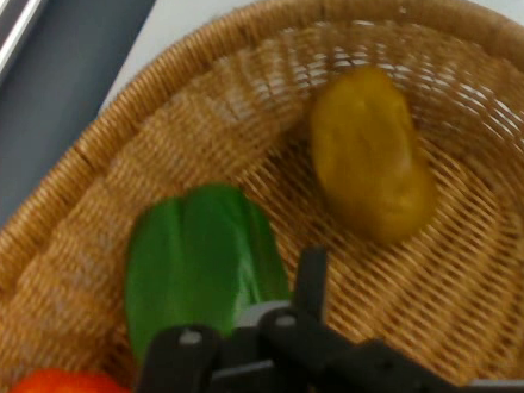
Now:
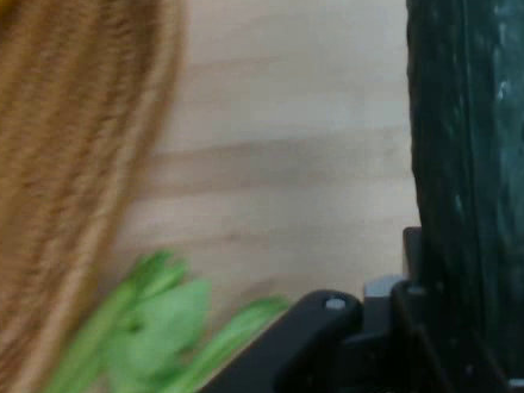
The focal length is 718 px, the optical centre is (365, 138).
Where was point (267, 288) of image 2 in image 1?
out of view
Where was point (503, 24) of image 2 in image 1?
out of view
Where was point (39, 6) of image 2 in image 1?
[437, 227]
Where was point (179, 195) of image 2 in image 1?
out of view
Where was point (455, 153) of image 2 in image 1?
out of view
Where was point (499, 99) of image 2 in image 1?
out of view
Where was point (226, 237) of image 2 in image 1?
out of view
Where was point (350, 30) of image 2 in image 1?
out of view
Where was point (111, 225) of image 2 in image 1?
out of view
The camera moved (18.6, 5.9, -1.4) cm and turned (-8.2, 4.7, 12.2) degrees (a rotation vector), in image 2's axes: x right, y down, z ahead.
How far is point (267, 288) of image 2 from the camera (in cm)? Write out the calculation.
Match in image 1: out of view, so can't triangulate
Depth ~ 36.2 cm
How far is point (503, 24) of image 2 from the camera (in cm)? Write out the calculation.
Match in image 1: out of view, so can't triangulate
Depth ~ 14.3 cm
